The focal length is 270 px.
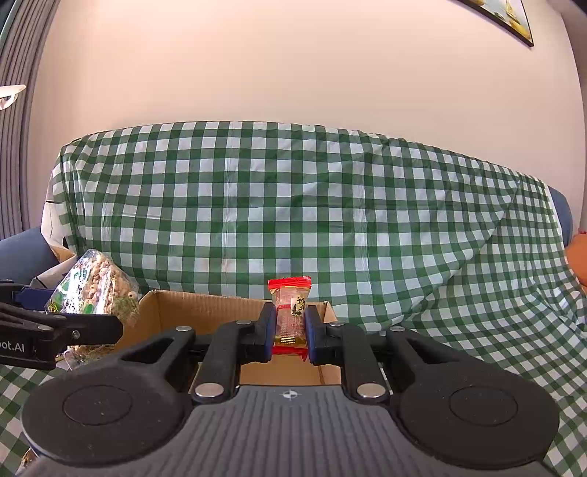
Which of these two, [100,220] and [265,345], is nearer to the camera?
[265,345]

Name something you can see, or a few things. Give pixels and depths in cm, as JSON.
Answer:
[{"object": "small red candy wrapper", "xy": [289, 317], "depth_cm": 13.4}, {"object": "open cardboard box", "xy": [206, 310], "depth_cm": 39.7}]

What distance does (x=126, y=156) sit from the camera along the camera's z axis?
58.3 cm

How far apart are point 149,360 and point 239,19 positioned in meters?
0.961

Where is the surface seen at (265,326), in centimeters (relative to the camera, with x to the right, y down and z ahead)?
(-1.0, 3.1, 10.4)

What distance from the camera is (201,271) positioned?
58.2cm

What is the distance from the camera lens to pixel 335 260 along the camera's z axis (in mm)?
626

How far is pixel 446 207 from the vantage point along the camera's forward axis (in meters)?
0.654

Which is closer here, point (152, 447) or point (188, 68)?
point (152, 447)

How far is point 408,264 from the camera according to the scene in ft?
2.048

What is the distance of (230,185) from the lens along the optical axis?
0.609m

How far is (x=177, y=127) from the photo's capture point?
0.609 meters

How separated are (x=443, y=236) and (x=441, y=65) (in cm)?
64.3

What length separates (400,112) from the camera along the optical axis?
749mm

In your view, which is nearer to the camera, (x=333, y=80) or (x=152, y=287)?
(x=152, y=287)

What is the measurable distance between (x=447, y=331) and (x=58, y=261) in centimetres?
95.8

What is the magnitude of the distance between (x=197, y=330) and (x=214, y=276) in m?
0.191

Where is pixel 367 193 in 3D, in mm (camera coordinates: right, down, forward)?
(185, -127, 641)
